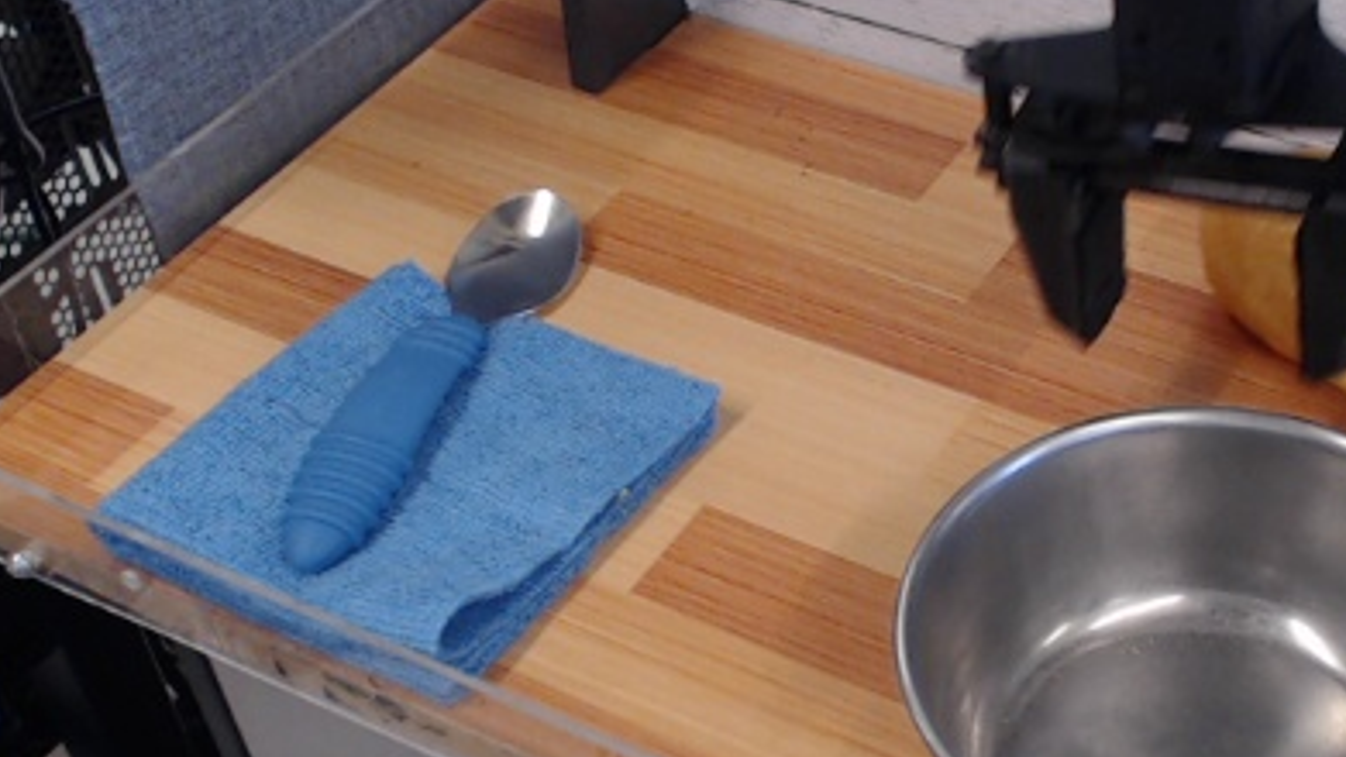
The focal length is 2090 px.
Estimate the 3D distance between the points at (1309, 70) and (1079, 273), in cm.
6.7
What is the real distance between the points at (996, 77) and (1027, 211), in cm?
3.0
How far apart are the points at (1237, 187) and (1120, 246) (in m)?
0.050
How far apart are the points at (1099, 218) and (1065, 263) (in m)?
0.015
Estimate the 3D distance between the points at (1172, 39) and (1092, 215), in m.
0.061
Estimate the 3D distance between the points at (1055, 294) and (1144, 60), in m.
0.067
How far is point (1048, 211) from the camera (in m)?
0.443
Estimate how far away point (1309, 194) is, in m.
0.424
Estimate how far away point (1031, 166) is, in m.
0.436
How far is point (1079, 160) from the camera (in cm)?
43.8
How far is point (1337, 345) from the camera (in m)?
0.439
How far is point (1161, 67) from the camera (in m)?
0.409
